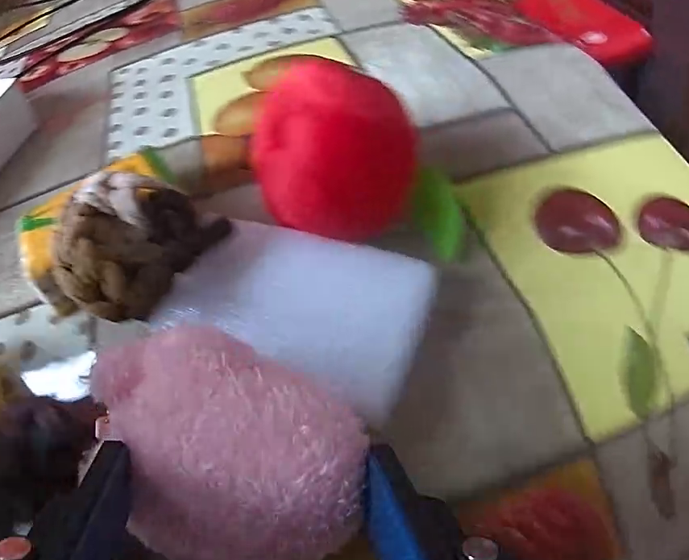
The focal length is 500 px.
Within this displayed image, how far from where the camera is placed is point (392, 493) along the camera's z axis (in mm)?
93

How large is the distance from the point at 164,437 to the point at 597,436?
0.122m

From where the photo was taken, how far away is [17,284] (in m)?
0.197

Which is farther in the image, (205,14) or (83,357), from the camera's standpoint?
(205,14)

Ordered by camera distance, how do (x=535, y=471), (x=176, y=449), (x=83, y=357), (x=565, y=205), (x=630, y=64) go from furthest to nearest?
(x=630, y=64)
(x=565, y=205)
(x=83, y=357)
(x=535, y=471)
(x=176, y=449)

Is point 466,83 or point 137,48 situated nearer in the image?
point 466,83

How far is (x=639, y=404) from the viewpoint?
135 millimetres

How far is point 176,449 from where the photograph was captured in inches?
3.65

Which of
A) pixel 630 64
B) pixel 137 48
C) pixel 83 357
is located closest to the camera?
pixel 83 357

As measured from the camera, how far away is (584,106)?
0.223m

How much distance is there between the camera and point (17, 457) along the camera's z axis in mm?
118

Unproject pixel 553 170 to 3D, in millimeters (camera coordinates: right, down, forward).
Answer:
(93, -49, 202)

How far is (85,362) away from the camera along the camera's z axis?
167mm

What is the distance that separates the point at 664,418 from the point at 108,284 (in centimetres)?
18.3

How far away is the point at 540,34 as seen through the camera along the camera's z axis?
0.869 feet

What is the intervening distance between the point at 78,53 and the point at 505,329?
39.6cm

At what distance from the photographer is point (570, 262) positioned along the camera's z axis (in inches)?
6.75

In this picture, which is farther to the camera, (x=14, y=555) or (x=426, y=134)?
(x=426, y=134)

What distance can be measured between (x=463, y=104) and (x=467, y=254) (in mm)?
94

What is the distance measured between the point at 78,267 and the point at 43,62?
0.340 meters

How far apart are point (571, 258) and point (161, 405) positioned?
0.149m

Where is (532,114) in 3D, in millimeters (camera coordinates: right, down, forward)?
(94, -81, 223)

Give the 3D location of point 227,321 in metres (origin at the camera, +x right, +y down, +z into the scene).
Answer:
(-0.035, 0.012, 0.145)
